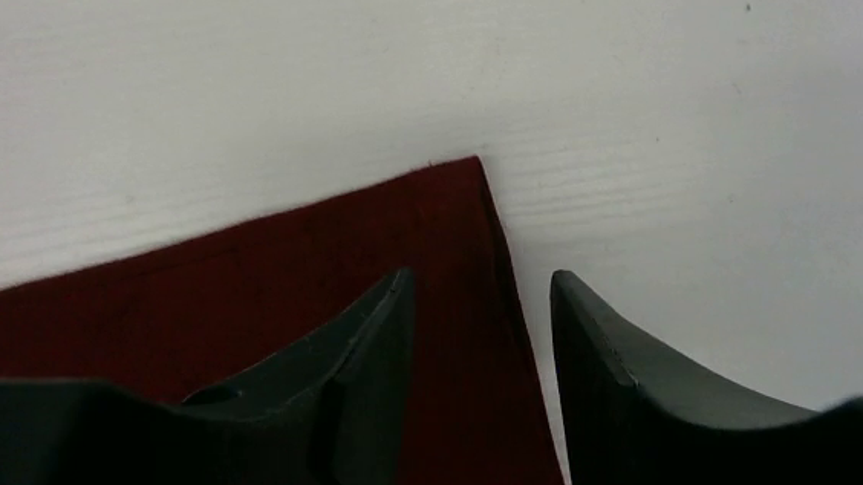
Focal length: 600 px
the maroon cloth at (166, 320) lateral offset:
9.4 cm to the left
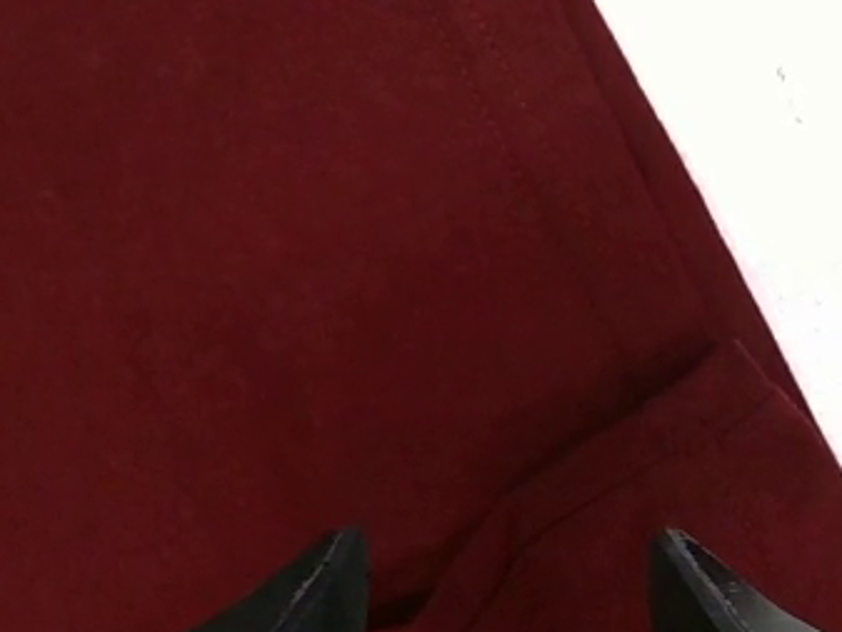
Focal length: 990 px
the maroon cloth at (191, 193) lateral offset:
5.7 cm to the left
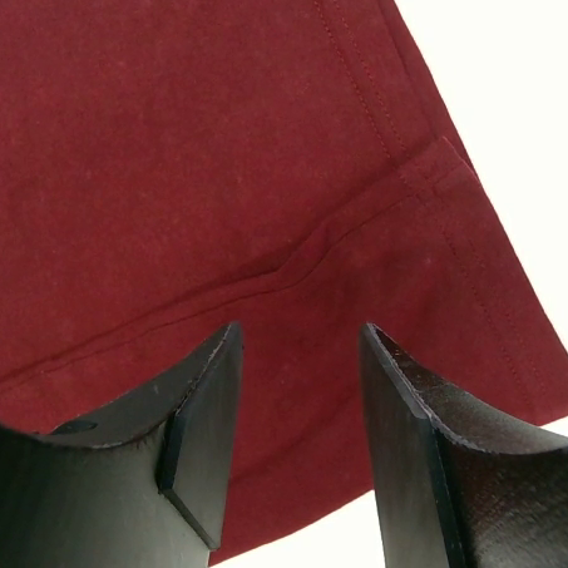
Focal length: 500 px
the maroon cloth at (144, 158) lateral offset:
6.3 cm to the left
